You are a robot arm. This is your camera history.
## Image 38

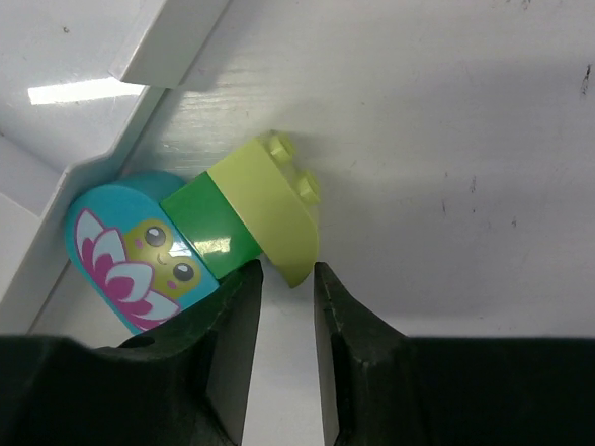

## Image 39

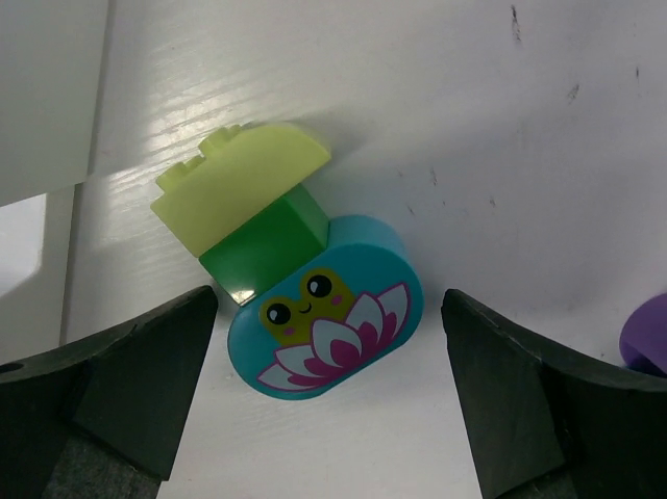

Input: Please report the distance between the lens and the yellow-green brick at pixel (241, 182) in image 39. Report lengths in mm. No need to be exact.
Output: 111
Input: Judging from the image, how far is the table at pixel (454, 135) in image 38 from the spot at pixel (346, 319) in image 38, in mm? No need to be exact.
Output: 89
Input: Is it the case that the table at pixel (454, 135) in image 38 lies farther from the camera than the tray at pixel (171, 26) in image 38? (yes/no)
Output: Yes
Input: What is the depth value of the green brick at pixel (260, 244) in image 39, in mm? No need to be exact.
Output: 115
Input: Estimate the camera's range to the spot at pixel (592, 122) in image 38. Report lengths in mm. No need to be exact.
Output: 141
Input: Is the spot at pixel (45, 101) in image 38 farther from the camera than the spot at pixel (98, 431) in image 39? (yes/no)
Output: Yes
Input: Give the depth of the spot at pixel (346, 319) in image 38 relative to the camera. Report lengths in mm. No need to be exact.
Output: 92
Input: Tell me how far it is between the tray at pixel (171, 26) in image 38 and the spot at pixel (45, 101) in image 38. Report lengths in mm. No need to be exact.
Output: 68
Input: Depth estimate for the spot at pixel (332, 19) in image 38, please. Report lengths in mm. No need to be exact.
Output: 136
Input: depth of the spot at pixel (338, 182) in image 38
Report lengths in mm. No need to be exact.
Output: 152
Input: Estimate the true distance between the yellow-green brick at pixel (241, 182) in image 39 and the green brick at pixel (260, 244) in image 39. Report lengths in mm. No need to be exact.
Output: 18
